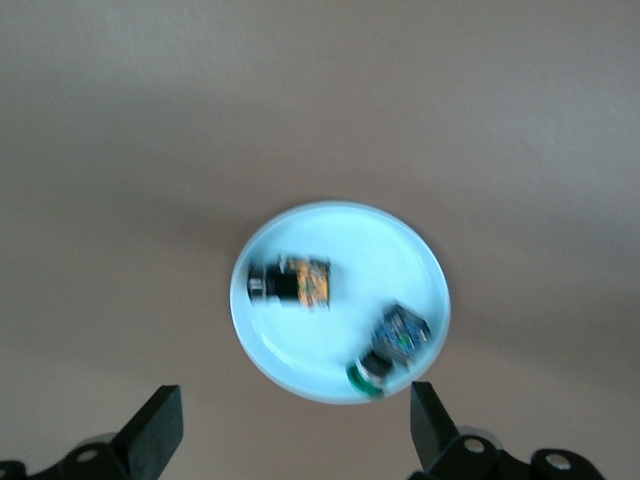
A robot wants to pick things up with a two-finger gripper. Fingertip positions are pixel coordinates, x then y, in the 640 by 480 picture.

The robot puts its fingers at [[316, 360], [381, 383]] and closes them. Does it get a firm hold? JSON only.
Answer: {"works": false, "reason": "too_narrow"}

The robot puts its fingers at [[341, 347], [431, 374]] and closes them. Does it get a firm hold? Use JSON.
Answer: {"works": true}

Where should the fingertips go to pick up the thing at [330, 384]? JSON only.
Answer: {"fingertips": [[231, 257], [336, 264]]}

